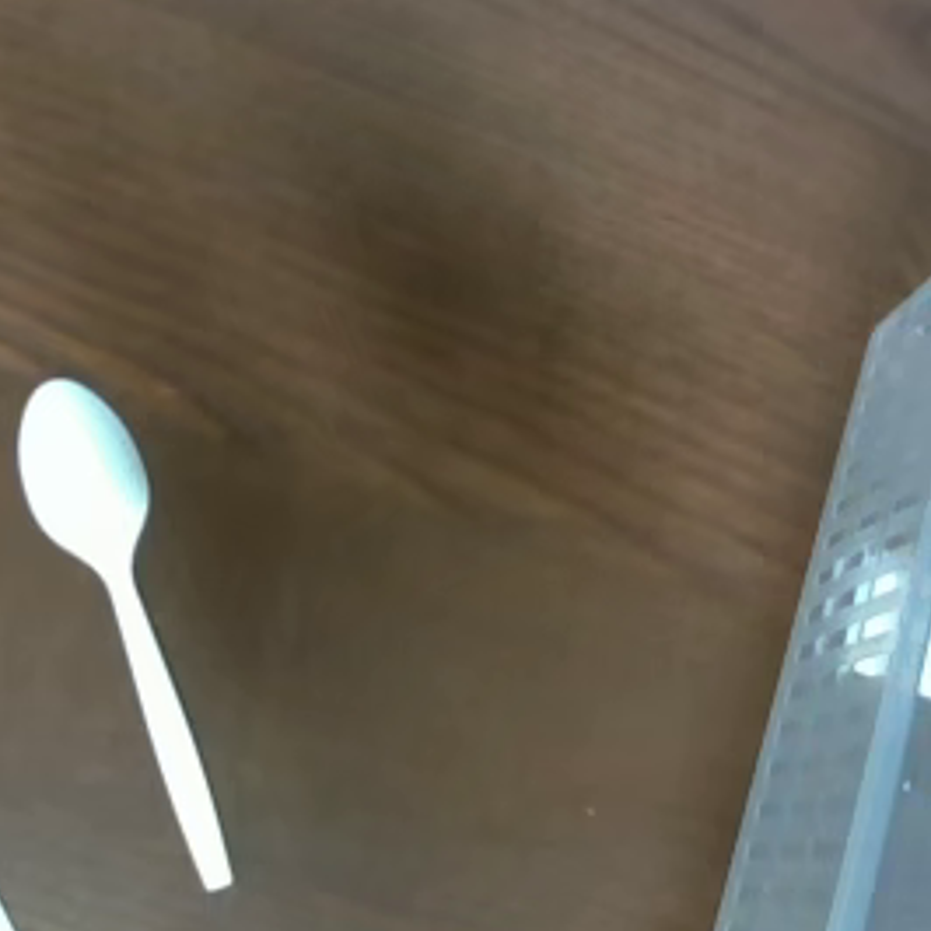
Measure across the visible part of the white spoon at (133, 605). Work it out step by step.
Real size: about 14.6 cm
Endpoints: (46, 386), (216, 812)
Size in pixels = sqrt((216 - 46)^2 + (812 - 386)^2) = 459 px
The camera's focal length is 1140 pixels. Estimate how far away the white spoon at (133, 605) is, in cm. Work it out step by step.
Distance = focal length * real size / size in pixels = 1140 * 14.6 / 459 = 36.3 cm
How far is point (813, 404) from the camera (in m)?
0.404
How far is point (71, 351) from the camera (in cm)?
36.9
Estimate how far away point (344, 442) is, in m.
0.376
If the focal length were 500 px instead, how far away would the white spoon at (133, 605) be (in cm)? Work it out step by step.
Distance = focal length * real size / size in pixels = 500 * 14.6 / 459 = 15.9 cm
